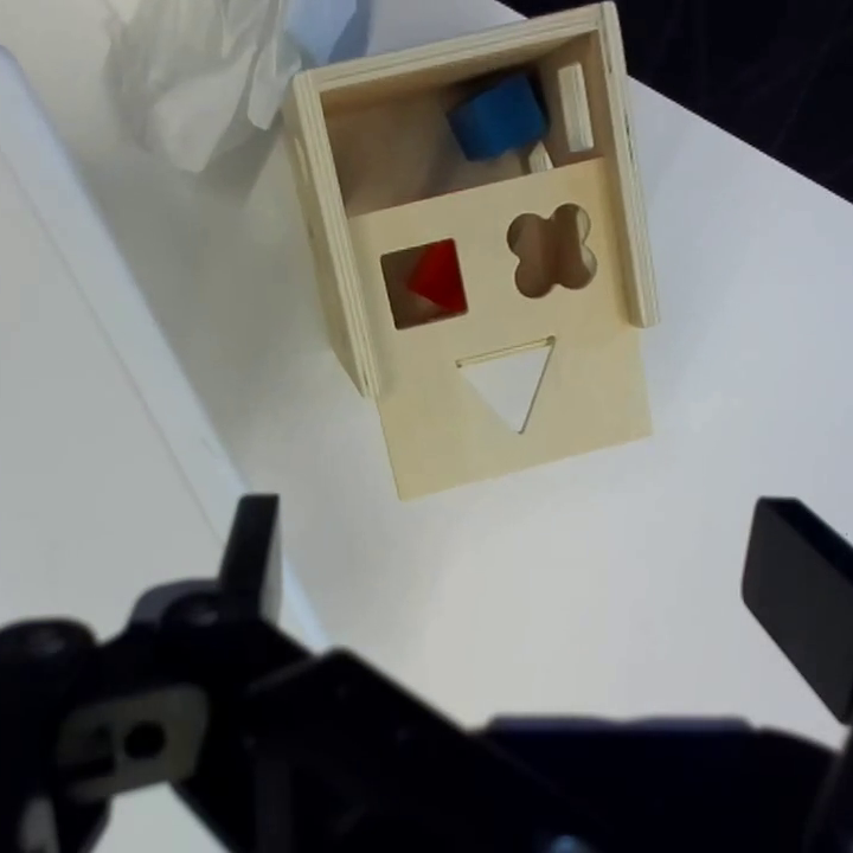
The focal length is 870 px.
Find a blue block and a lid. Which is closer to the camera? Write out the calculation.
Blue block: pixel (500, 119), depth ≈ 43.7 cm
Lid: pixel (488, 310), depth ≈ 39.5 cm
Compare the depths: 39.5 < 43.7
Closer: lid
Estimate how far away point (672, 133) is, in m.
0.514
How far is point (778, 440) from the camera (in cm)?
56.6
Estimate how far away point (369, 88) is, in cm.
39.2
